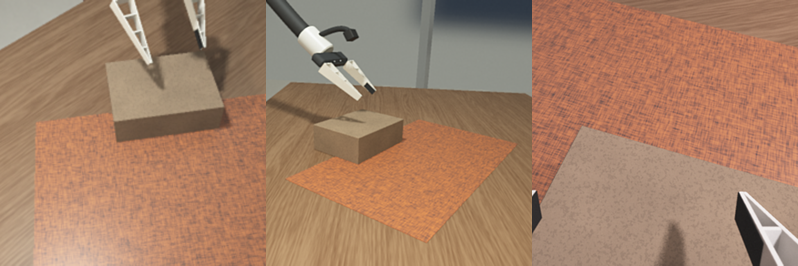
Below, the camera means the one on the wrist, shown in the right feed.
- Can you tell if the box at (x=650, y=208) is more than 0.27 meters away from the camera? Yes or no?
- No.
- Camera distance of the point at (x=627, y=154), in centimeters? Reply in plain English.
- Seen from the camera, the point at (x=627, y=154) lies at a depth of 21.5 centimeters.
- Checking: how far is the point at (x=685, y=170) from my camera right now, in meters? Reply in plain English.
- Seen from the camera, the point at (x=685, y=170) lies at a depth of 0.213 meters.
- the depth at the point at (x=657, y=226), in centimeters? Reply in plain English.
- The depth of the point at (x=657, y=226) is 18.9 centimeters.
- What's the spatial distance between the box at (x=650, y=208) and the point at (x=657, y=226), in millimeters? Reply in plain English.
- The box at (x=650, y=208) and the point at (x=657, y=226) sit about 14 millimeters from each other.
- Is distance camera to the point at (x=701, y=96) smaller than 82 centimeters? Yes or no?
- Yes.
